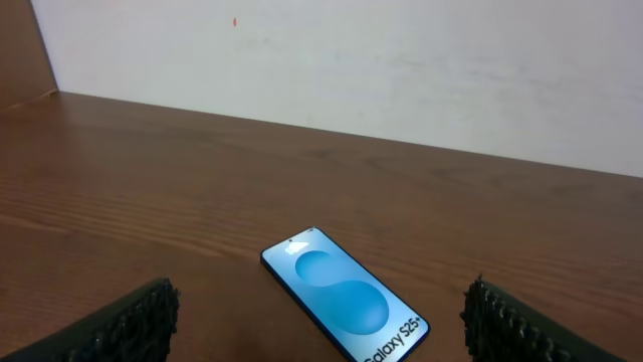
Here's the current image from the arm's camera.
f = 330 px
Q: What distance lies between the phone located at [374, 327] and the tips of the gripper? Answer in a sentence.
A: Measured from the fingertips, the phone located at [374, 327] is 7.7 in away.
